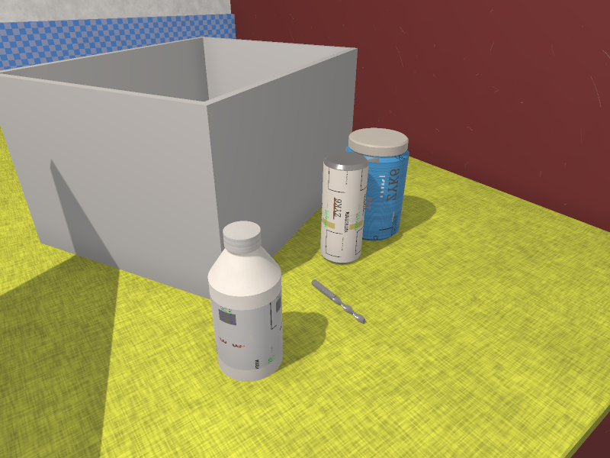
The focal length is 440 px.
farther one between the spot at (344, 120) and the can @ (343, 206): the spot at (344, 120)
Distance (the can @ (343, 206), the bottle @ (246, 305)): 20.5 cm
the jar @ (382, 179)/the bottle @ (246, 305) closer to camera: the bottle
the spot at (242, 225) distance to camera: 35.6 cm
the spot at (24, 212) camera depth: 66.7 cm
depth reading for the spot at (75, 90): 43.3 cm
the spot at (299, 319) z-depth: 46.6 cm
